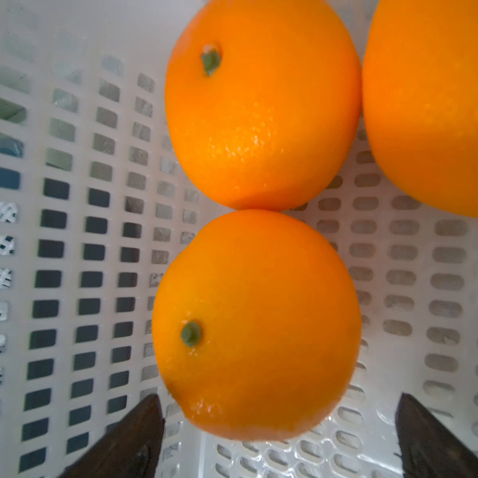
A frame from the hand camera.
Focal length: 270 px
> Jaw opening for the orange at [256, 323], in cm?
6.8 centimeters
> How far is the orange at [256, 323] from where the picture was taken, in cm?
7.3 centimeters
